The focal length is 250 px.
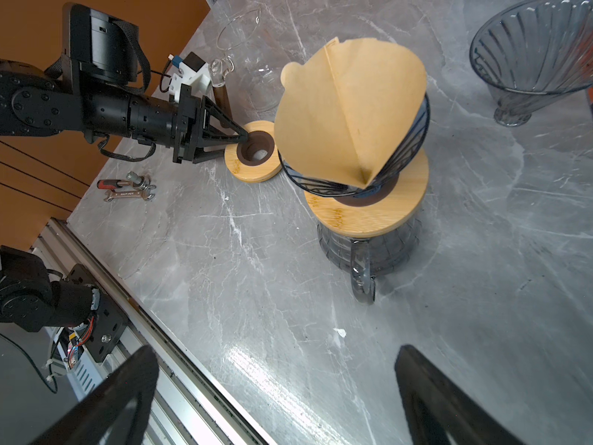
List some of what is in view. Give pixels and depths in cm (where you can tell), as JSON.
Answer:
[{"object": "wooden ring", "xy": [255, 170]}, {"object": "dripper", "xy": [415, 150], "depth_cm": 13.7}]

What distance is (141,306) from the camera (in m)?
0.390

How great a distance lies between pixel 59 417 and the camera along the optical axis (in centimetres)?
35.8

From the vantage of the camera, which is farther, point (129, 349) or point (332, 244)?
point (129, 349)

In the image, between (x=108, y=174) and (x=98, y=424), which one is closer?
(x=98, y=424)

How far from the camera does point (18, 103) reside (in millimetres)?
216

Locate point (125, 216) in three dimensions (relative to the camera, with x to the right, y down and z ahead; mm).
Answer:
(-341, -11, 472)

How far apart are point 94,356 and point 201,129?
1.182ft

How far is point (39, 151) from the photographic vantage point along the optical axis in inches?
20.14

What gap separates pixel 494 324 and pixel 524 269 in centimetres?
5.6

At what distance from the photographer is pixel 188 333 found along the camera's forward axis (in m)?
0.337

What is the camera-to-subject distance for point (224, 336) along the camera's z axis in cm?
31.7

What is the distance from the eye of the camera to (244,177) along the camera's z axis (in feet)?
1.195

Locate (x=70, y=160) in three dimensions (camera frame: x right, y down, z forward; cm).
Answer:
(-54.7, -14.0, 56.3)

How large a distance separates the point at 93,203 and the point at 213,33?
18.90 inches

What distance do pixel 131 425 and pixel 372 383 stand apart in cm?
23.0

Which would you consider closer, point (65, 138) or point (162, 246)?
point (162, 246)

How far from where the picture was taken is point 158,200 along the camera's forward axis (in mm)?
455
